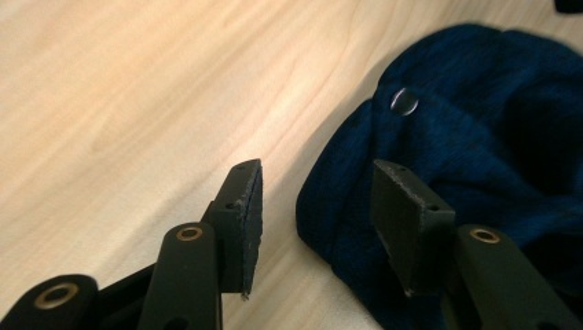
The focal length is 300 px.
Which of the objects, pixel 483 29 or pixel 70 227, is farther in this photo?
pixel 483 29

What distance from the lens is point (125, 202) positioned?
144 mm

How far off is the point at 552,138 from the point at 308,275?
0.380 feet

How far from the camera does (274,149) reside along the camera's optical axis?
0.158 metres

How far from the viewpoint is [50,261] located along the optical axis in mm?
134

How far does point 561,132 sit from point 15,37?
0.268m

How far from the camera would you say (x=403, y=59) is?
0.539 ft

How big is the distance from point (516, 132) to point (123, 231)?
0.188 meters

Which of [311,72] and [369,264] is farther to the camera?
[311,72]

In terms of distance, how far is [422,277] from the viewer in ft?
0.235

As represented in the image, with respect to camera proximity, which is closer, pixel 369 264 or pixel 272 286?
pixel 369 264

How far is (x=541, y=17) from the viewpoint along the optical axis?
20.5cm

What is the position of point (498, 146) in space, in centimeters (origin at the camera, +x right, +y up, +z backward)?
(9.5, 0.9, -13.6)

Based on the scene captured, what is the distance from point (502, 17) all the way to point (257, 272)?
0.750 feet

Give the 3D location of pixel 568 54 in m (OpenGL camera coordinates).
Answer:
(0.135, 0.054, -0.145)

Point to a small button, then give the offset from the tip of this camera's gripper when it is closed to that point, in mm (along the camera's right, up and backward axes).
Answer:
(404, 102), offset (43, 37, -25)

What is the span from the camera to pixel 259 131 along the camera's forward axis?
0.525 ft

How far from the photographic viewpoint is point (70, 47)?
16.6 centimetres
